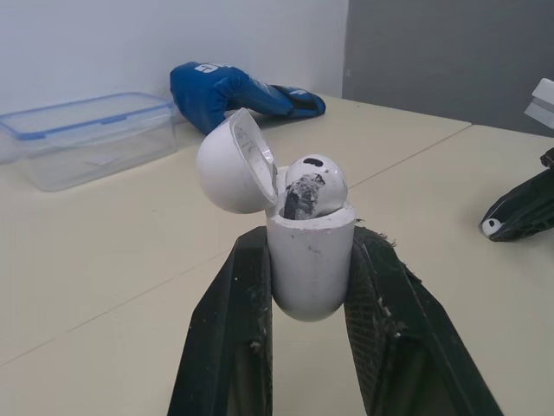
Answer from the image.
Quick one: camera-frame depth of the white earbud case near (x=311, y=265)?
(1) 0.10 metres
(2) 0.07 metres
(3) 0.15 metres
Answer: 2
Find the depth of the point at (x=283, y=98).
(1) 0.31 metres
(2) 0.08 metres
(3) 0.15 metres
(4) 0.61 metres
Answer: 4
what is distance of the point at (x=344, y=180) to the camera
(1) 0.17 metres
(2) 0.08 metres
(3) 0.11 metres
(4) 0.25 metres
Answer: 2
